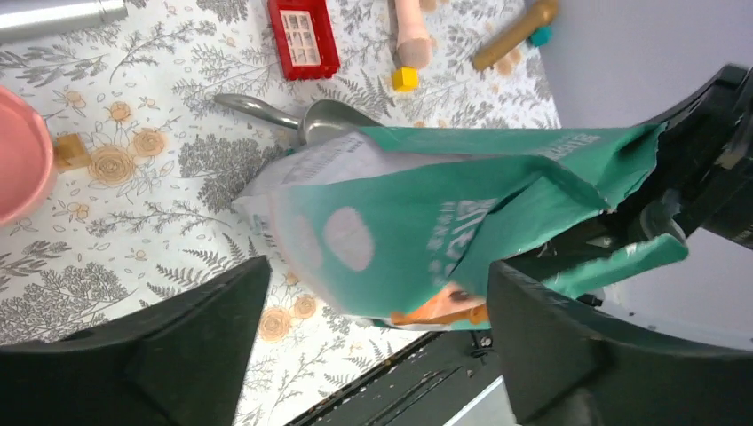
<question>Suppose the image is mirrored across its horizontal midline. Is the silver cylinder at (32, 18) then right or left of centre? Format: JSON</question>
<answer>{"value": "left"}</answer>
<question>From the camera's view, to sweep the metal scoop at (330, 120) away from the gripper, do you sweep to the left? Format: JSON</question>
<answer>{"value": "yes"}</answer>
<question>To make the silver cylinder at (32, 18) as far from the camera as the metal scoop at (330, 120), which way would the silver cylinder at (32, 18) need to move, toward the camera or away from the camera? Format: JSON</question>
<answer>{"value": "away from the camera"}</answer>
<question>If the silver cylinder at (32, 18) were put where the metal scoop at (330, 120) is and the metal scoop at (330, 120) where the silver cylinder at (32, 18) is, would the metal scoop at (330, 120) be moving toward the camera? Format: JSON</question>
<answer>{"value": "yes"}</answer>
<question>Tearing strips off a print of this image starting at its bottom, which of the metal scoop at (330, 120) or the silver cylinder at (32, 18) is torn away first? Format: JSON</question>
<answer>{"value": "the metal scoop"}</answer>
